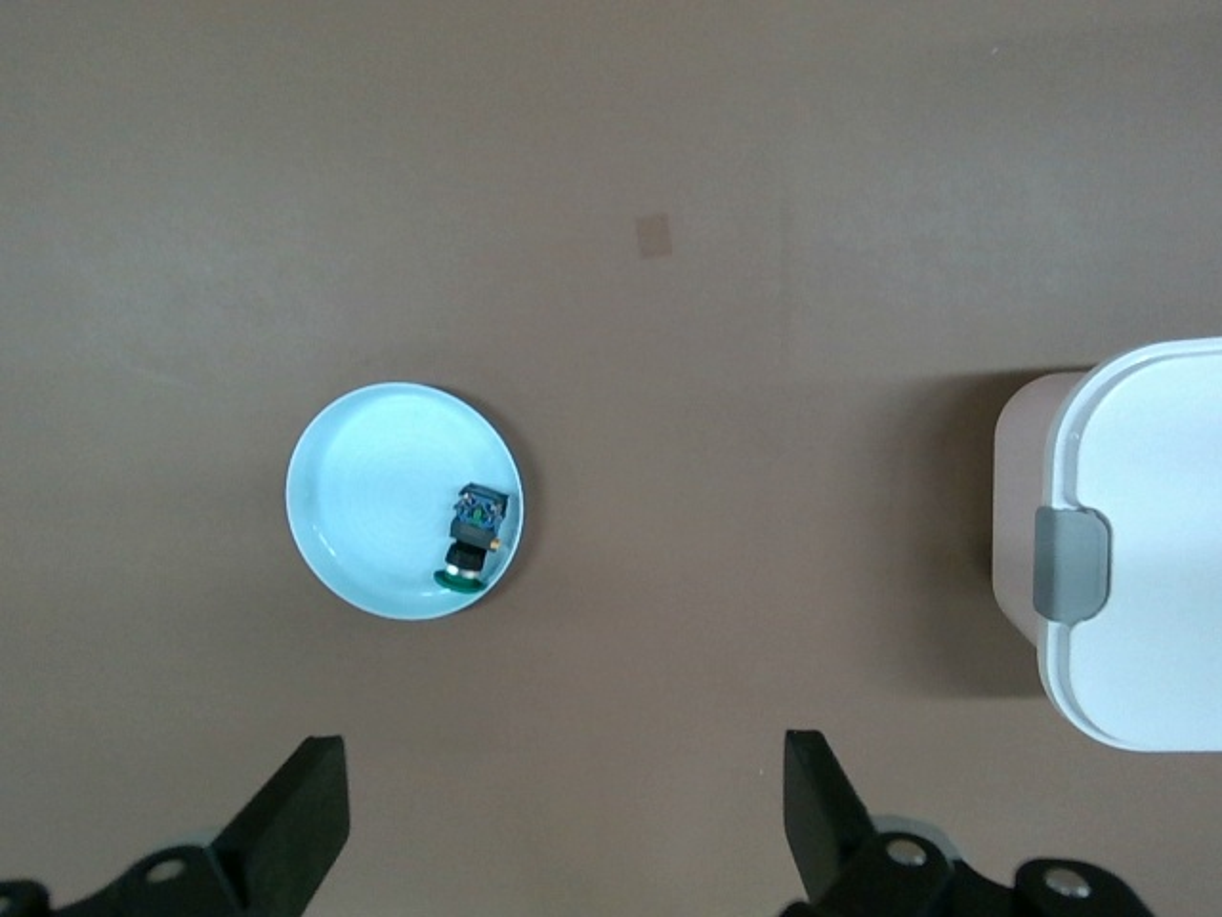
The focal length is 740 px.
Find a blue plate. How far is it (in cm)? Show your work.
Position in the image: (379, 469)
Opposite edges: (319, 415), (489, 586)
Size in the image = sqrt((489 - 319)^2 + (586 - 415)^2) = 241 px
True size: about 18.4 cm
Depth = focal length * true size / size in the image = 740 * 18.4 / 241 = 56.5 cm
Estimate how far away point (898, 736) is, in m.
0.592
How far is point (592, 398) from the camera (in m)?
0.561
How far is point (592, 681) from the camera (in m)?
0.599
